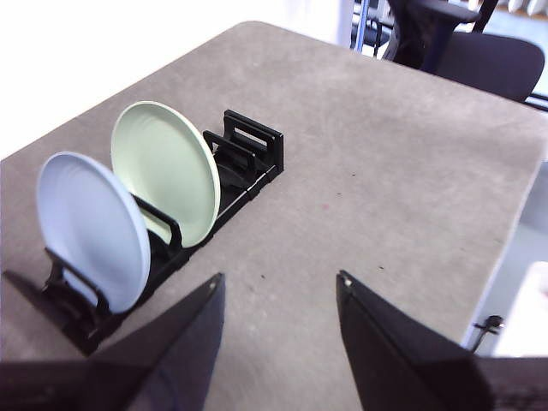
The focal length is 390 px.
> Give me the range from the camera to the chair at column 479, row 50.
Roughly 147.8 cm from the viewpoint.
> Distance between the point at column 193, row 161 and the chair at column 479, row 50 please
Around 140.5 cm, point to point.
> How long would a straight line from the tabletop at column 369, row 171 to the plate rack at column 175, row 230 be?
That's roughly 34.0 cm.
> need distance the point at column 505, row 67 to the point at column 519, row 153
I get 93.0 cm.
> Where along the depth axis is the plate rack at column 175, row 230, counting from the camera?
The depth is 52.2 cm.
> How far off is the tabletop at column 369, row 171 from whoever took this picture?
That's 66.6 cm.
